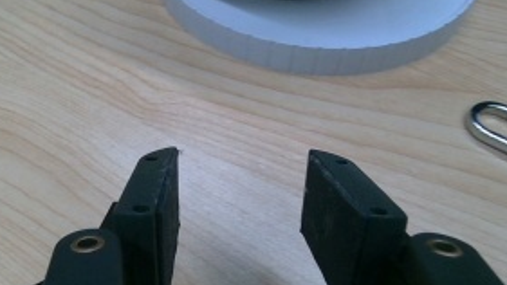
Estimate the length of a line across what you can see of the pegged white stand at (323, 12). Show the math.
Actual size ≈ 13.3 cm
Endpoints: (172, 12), (464, 12)
Apparent size = 464 - 172 = 292 px
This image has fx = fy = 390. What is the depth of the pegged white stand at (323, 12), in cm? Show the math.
Distance = focal length · actual size / apparent size = 390 · 13.3 / 292 = 17.8 cm
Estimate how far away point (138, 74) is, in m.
0.176
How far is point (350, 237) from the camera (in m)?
0.077
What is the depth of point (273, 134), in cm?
15.7
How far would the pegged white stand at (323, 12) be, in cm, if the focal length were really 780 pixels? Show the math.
Distance = focal length · actual size / apparent size = 780 · 13.3 / 292 = 35.5 cm
